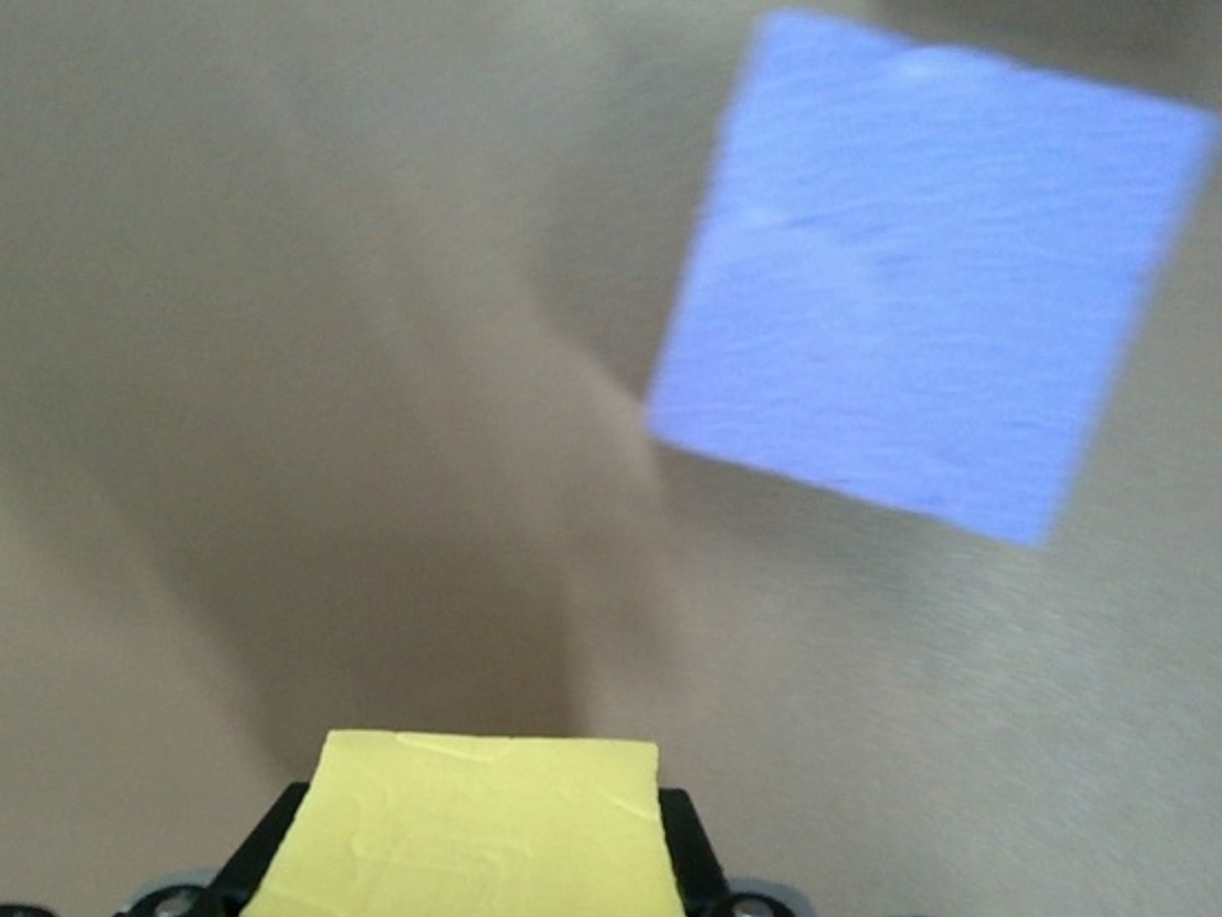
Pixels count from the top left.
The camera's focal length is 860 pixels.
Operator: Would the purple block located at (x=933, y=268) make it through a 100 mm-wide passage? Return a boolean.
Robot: True
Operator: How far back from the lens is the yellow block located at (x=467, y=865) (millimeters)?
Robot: Approximately 127 mm
